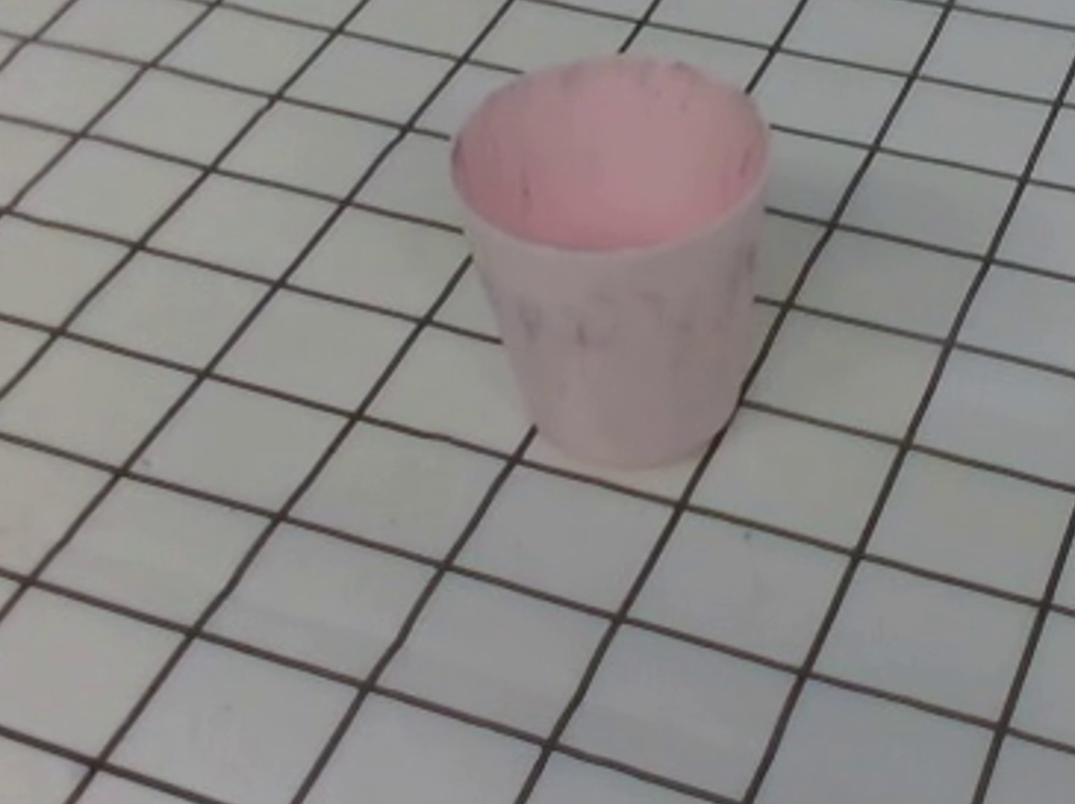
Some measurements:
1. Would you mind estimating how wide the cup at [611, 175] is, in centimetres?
6.9 centimetres
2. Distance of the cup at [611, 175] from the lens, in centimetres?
47.1 centimetres
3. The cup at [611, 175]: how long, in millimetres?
107 millimetres
